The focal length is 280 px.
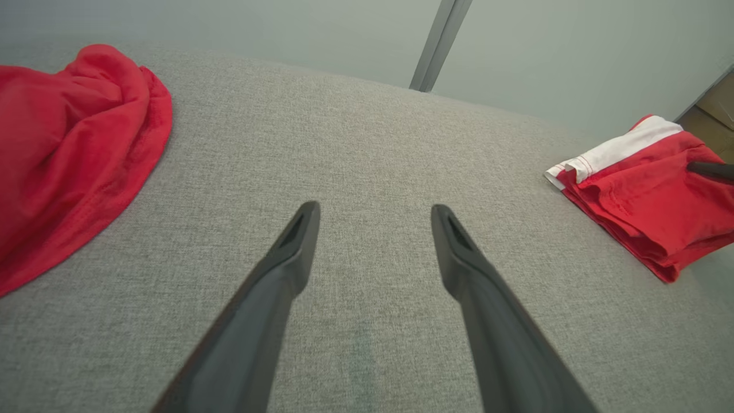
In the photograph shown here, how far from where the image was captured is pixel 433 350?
151 mm

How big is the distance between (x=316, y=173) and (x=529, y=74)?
2.399 ft

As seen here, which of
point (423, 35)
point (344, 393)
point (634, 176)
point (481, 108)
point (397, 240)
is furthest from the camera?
point (423, 35)

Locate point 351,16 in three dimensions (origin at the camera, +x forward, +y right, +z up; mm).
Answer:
(534, -26, 351)

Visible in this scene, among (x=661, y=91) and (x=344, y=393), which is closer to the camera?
(x=344, y=393)

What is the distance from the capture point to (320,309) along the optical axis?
0.486 feet

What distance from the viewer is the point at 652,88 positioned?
0.776 m

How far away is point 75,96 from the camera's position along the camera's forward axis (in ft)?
0.516

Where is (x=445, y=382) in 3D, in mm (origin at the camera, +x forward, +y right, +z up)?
(143, 42, -96)

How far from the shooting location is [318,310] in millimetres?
147

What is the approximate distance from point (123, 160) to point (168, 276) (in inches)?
2.92

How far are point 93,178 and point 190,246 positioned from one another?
66 mm

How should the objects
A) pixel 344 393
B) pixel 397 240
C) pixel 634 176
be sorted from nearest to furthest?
pixel 344 393, pixel 397 240, pixel 634 176

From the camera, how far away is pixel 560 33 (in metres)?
0.632

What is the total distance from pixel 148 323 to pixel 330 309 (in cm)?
8.4

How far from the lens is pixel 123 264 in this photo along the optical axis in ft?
0.445

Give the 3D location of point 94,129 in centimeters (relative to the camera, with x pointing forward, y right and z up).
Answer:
(15.9, -16.0, 4.1)

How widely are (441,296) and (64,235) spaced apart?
0.203 m

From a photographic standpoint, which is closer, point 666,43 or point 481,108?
point 481,108

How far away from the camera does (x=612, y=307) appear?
7.95 inches

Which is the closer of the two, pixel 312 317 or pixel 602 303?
pixel 312 317

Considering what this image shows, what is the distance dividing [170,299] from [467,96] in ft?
2.486

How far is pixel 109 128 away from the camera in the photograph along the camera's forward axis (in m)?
0.161
